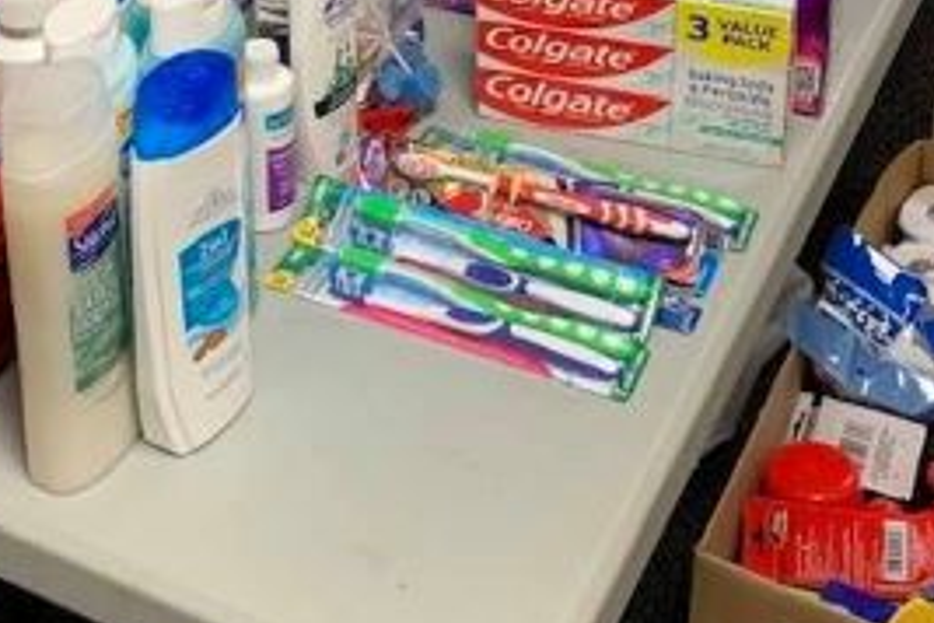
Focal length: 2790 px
Question: Is the shampoo bottle near [68, 274] out past 0.91 m from the camera?
[A] Yes [B] No
Answer: A

Question: Which is nearest the camera out of the colgate toothpaste box near [634, 54] and the spot at [323, 579]?
[A] the colgate toothpaste box near [634, 54] [B] the spot at [323, 579]
Answer: B

Question: In this picture, how far from the camera is the spot at [529, 351]?
[A] 0.82 m [B] 2.81 m [C] 5.19 m [D] 1.52 m
Answer: D

Question: distance camera the spot at [439, 484]
[A] 1.43 m [B] 2.66 m [C] 4.94 m
Answer: A

Question: What's the depth of the spot at [201, 467] in this frame?
[A] 1.44 m [B] 0.59 m [C] 0.37 m [D] 0.92 m
Answer: A

Question: Can you estimate how far the spot at [439, 484] is from the colgate toothpaste box near [634, 54]?
[A] 0.47 m [B] 0.24 m [C] 0.33 m [D] 0.17 m
Answer: C

